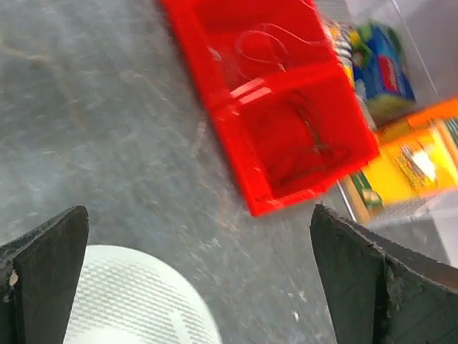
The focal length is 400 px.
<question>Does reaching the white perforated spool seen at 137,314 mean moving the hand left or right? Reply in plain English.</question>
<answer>Aligning the TCP with the white perforated spool seen at 137,314 requires a shift to the left.</answer>
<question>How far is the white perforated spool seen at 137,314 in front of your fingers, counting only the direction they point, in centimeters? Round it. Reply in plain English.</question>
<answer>The remaining forward travel before the fingers are even with the white perforated spool seen at 137,314 is 2 cm.</answer>
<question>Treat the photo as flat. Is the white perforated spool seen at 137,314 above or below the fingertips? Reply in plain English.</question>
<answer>In the photo, the white perforated spool seen at 137,314 is below the fingertips.</answer>
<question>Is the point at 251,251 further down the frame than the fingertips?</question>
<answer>Yes.</answer>
